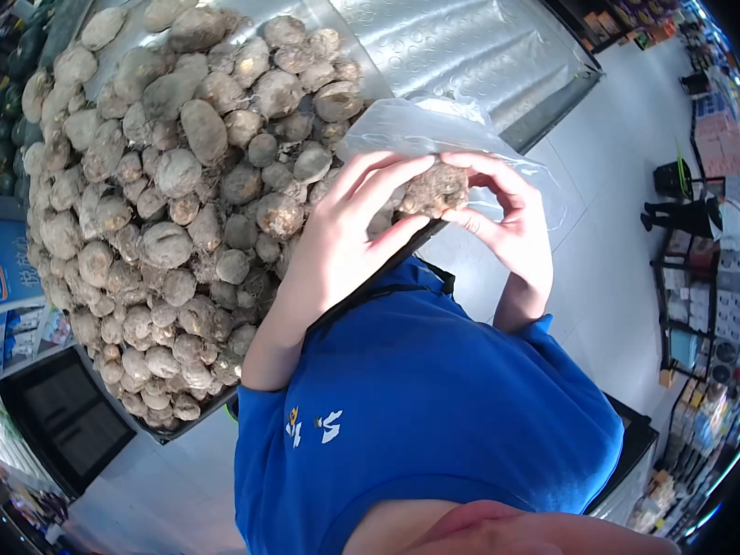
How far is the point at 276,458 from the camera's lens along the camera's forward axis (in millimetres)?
219

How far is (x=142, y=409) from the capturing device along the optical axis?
0.394 m

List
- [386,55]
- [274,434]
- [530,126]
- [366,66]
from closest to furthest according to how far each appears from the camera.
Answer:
[274,434] → [366,66] → [386,55] → [530,126]

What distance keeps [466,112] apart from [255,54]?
0.312 meters

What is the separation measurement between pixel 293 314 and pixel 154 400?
1.479 ft

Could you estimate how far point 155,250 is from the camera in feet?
0.851

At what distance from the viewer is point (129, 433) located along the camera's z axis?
4.538 feet

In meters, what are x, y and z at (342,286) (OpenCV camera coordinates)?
(-0.020, 0.007, 0.208)

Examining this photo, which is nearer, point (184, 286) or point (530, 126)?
point (184, 286)

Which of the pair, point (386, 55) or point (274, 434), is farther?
point (386, 55)

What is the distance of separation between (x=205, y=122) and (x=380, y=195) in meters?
0.217

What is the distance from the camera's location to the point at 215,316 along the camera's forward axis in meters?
0.335

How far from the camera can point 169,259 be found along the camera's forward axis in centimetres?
27.3

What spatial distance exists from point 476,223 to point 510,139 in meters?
0.428

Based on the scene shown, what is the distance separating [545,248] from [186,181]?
0.373m

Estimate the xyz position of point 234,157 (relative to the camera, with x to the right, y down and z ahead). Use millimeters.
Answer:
(-171, -152, 309)

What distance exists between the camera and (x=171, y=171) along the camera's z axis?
9.43 inches

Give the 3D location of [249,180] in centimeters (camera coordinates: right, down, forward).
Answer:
(-15.2, -12.3, 32.3)

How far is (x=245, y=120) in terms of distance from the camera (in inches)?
10.97

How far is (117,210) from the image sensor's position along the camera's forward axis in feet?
0.804

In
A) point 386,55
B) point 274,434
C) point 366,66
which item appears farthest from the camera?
point 386,55

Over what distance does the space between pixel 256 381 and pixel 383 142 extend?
0.278 m
